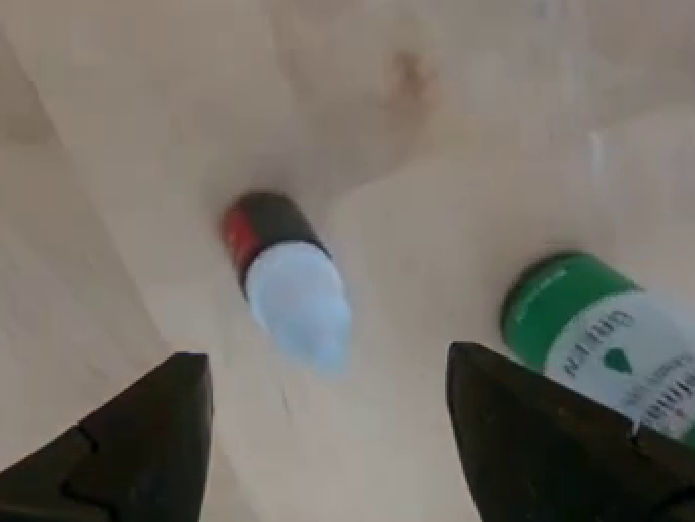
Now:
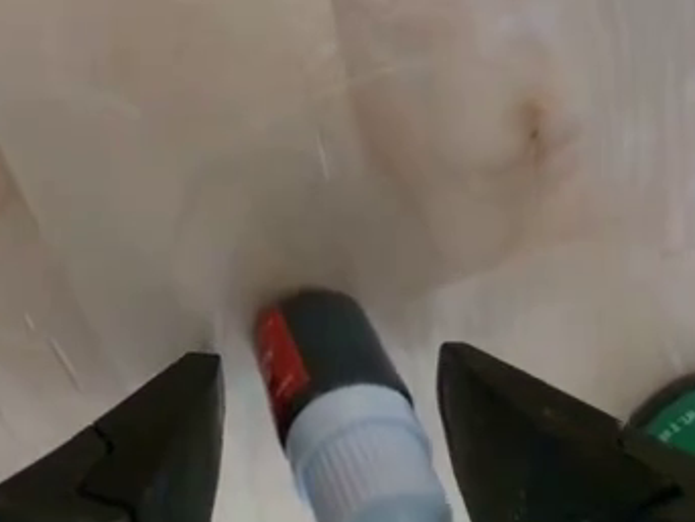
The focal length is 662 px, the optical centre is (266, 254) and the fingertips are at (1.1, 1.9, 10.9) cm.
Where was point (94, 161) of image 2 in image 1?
[103, 101]
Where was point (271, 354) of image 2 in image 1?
[233, 236]
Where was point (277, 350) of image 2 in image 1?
[237, 233]
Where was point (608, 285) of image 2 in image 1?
[478, 185]
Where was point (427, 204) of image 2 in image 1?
[340, 127]
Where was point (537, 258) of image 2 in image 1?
[424, 167]
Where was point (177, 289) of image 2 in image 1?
[166, 194]
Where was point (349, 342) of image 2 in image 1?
[288, 226]
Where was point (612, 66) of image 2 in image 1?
[461, 24]
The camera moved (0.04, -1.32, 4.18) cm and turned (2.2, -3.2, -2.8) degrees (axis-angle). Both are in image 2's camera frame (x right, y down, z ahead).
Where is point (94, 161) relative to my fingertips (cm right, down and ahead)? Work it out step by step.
Same point in image 1: (103, 101)
Lens distortion: small
Corrected for the turn = (103, 101) rotated by (-2.2, 3.2, 2.8) degrees = (150, 122)
Shift in x = 150 - 94 = 56 px
Pixels from centre = 150 - 266 = -116 px
Depth = (focal length × move right - pixels from centre × move ahead) / shift = (662 × 0.04 - (-116) × 4.18) / 56 = (26.48 - (-484.88)) / 56 = 511.36 / 56 = 9.1 cm
Right of the camera = (x - centre x) × depth / focal length = (94 - 266) × 9.1 / 662 = -2.4 cm
Down from the camera = (y - centre y) × depth / focal length = (161 - 254) × 9.1 / 662 = -1.3 cm
Offset = (right, down, depth) - fingertips = (-2.4, -1.3, 9.1) - (1.1, 1.9, 10.9) = (-3.5, -3.2, -1.8) cm
Between the fingers? no
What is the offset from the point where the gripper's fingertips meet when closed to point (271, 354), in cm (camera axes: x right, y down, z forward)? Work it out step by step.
Same point in image 1: (233, 236)
Lens distortion: small
Corrected for the turn = (233, 236) rotated by (-2.2, 3.2, 2.8) degrees = (270, 261)
Shift in y = 261 - 354 = -93 px
Pixels from centre = 261 - 254 = 7 px
Depth = (focal length × move down - pixels from centre × move ahead) / shift = (662 × (-1.32) - 7 × 4.18) / (-93) = (-873.84 - 29.26) / (-93) = -903.1 / (-93) = 9.7 cm
Right of the camera = (x - centre x) × depth / focal length = (271 - 266) × 9.7 / 662 = 0.1 cm
Down from the camera = (y - centre y) × depth / focal length = (354 - 254) × 9.7 / 662 = 1.5 cm
Offset = (right, down, depth) - fingertips = (0.1, 1.5, 9.7) - (1.1, 1.9, 10.9) = (-1.0, -0.4, -1.2) cm
Between the fingers? yes
